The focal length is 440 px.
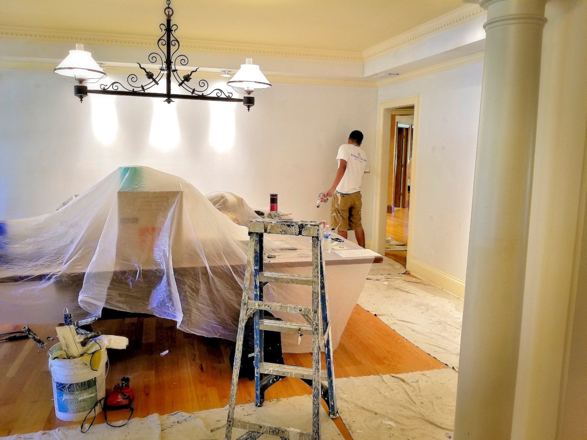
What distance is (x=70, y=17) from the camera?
12.8 ft

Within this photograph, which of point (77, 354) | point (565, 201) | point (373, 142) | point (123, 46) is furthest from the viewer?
point (373, 142)

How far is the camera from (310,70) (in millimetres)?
5055

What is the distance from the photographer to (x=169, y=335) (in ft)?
10.3

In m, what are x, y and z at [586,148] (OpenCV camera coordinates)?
(0.93, -0.23, 1.40)

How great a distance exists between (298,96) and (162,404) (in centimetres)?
400

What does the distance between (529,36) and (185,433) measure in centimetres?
210

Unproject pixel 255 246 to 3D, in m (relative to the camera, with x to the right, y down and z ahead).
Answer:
(-0.16, 0.12, 1.93)

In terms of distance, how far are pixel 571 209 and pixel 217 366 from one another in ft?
6.74

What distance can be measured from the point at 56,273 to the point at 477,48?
349 centimetres

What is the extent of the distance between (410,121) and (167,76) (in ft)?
26.3

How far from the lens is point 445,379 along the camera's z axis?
8.38 feet

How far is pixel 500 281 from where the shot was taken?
1.55 metres

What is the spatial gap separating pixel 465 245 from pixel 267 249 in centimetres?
214

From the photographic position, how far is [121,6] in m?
3.52

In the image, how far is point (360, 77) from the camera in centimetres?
523

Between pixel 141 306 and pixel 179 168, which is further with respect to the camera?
pixel 179 168

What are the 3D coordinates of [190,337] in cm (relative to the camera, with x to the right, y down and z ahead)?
(-73, 83, 311)

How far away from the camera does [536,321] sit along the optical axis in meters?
1.56

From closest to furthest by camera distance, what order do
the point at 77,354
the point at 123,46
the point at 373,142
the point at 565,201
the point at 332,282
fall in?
1. the point at 565,201
2. the point at 77,354
3. the point at 332,282
4. the point at 123,46
5. the point at 373,142

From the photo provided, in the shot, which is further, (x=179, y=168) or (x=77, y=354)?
(x=179, y=168)

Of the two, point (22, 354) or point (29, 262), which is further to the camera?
point (22, 354)

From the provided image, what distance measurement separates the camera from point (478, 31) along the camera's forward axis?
3.36 meters
